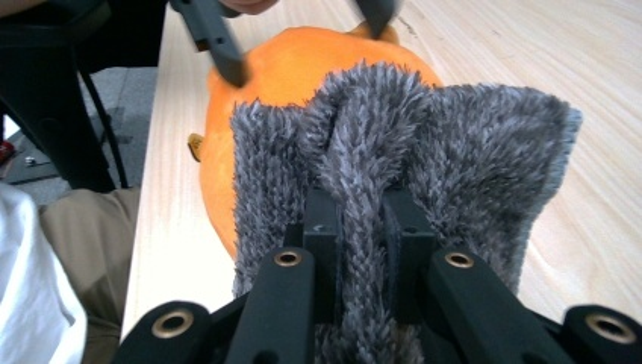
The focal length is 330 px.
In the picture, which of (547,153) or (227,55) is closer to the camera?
(547,153)

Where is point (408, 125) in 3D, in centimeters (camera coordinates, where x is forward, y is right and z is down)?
(8.7, 2.3, -1.5)

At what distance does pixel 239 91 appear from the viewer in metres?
0.153

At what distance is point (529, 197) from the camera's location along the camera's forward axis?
0.092 m

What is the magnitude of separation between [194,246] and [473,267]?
17.3cm

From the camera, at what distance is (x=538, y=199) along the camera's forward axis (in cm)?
9.2

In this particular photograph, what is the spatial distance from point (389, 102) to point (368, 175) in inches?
0.77

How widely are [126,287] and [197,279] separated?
155 millimetres

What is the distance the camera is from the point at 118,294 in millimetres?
290

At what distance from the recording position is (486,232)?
0.312 feet

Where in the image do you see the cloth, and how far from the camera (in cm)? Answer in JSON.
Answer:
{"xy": [456, 144], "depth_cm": 8.9}

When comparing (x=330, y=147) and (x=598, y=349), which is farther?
(x=330, y=147)

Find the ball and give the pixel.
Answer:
[289, 62]

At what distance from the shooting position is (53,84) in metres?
0.359

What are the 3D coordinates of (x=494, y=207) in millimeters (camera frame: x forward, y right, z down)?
(93, 49, 7)

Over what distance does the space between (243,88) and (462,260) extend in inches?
4.77

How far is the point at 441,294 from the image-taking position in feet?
0.203

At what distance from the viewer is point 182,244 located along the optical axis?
201 millimetres

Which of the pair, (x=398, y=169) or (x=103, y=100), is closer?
(x=398, y=169)
